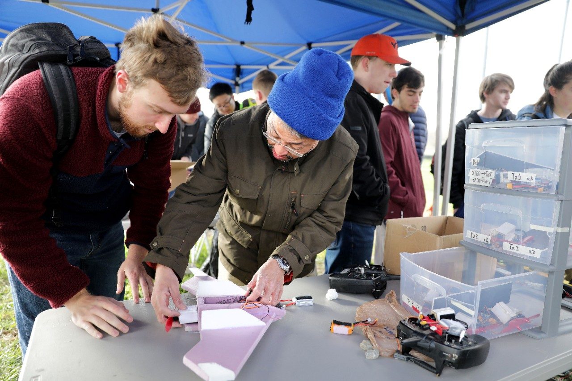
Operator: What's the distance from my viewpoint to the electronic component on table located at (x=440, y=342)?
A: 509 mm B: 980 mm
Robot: B
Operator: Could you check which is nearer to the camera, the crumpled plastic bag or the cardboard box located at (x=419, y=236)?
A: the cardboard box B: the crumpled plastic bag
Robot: B
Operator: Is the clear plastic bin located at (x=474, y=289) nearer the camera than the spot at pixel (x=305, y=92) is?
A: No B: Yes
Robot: B
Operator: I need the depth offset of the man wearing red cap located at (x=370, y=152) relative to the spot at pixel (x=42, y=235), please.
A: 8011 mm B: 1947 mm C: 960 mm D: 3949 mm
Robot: C
